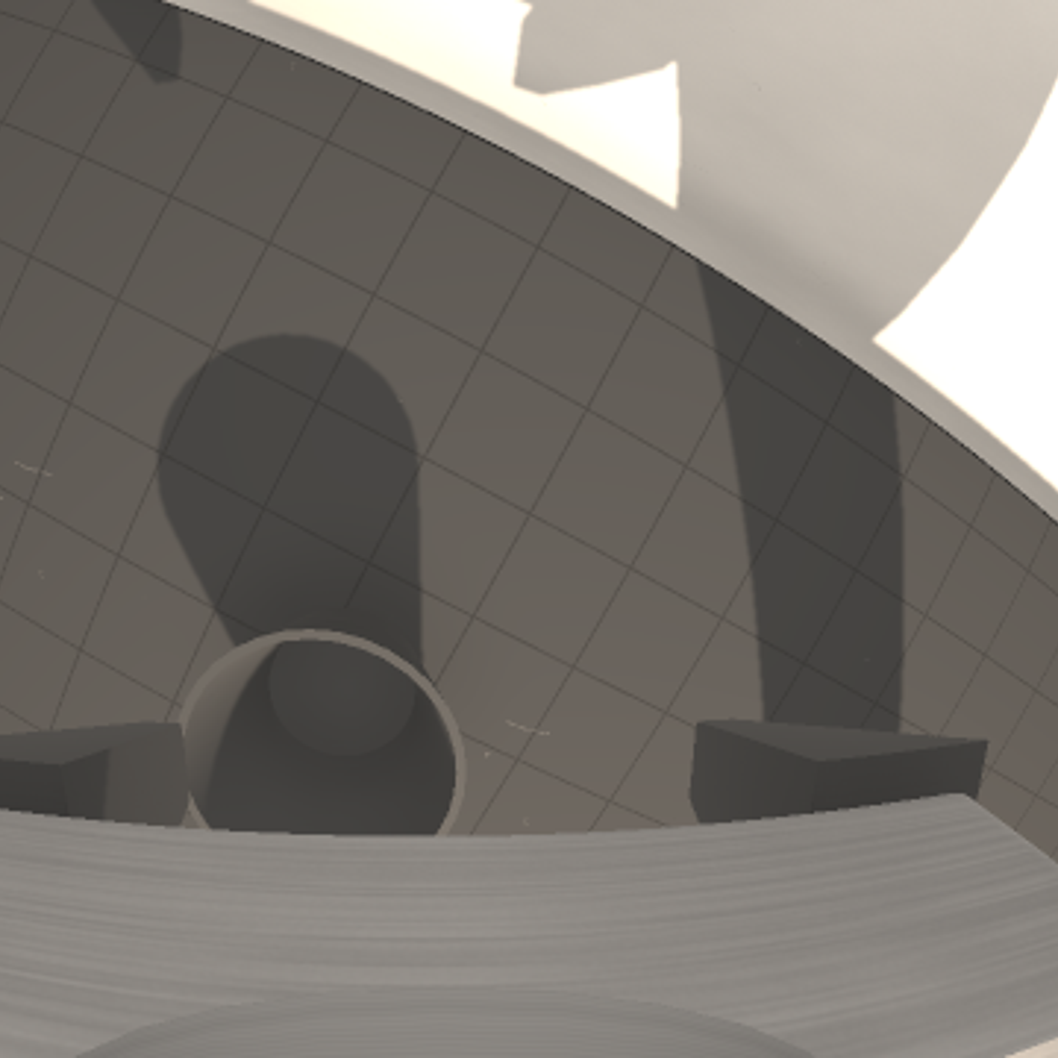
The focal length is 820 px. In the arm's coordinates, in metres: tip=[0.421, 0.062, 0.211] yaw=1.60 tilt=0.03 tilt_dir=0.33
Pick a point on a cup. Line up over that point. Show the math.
Cup: at (324, 736)
Going straight down, the gripper lands at: (434, 585)
Offset right in the image ~ -0.044 m
Offset up in the image ~ -0.061 m
Image right, in the arm's axes = (cos(yaw), sin(yaw)) = (cos(1.60), sin(1.60)) = (-0.029, 1.000)
Image up, in the arm's axes = (-sin(yaw), cos(yaw)) = (-1.000, -0.029)
Move = offset right * image right + offset up * image up = -0.044 * (-0.029, 1.000) + (-0.061) * (-1.000, -0.029) = (0.062, -0.042) m
New position = tip + move = (0.421, 0.062) + (0.062, -0.042) = (0.483, 0.020) m
Distance to move = sqrt(0.062**2 + (-0.042)**2) = 0.075 m
Lined up before the move (within 0.02 m)? 0.075 >= 0.02, so no
